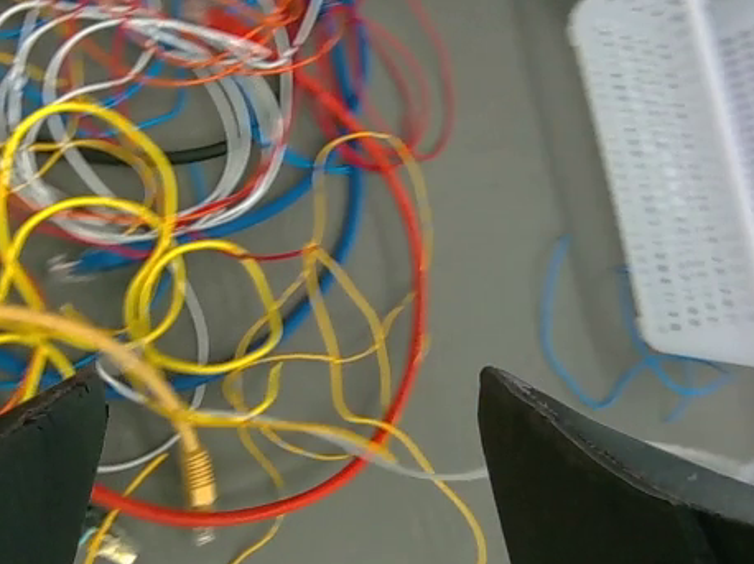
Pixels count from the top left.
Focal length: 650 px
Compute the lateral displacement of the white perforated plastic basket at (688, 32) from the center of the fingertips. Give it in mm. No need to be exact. right: 252
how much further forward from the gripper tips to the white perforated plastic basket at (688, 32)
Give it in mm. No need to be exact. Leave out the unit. 312
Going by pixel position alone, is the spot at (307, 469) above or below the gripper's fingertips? below
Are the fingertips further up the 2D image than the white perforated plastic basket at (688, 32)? no
